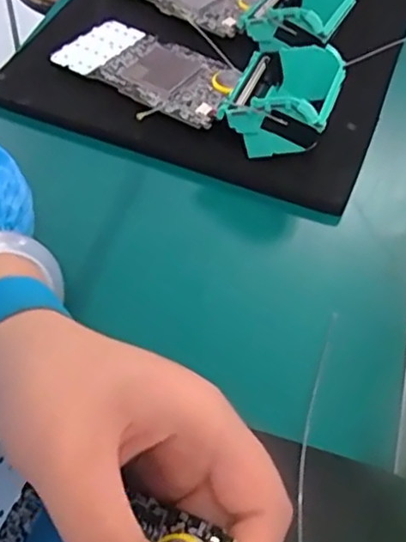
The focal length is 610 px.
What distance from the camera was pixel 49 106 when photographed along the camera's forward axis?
402 mm

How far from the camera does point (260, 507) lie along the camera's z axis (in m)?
0.182

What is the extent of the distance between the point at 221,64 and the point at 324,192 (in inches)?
4.62

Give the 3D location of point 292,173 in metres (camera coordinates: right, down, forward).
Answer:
(0.055, -0.060, 0.371)

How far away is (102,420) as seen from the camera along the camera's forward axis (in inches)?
7.23

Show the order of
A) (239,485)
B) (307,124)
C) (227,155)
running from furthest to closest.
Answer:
(227,155), (307,124), (239,485)

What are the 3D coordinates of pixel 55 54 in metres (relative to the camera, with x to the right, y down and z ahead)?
(-0.102, -0.149, 0.416)

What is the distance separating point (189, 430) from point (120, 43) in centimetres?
33.0

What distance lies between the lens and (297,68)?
392 mm

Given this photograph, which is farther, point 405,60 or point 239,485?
point 405,60

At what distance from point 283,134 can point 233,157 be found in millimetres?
38

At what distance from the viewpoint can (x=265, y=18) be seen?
0.401 m

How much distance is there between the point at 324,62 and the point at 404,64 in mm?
113

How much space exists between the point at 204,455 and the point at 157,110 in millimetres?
254

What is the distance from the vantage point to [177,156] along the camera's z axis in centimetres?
38.3

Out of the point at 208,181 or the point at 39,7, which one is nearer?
the point at 208,181

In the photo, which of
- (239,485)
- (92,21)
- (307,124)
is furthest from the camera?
(92,21)

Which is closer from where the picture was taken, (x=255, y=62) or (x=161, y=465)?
(x=161, y=465)

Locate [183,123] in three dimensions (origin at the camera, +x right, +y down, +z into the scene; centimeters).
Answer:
(-1.2, -9.3, 37.8)

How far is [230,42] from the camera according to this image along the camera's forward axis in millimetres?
423

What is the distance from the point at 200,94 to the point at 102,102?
65 millimetres

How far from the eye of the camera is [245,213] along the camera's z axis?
1.210 feet

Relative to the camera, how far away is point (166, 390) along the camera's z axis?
0.193 meters
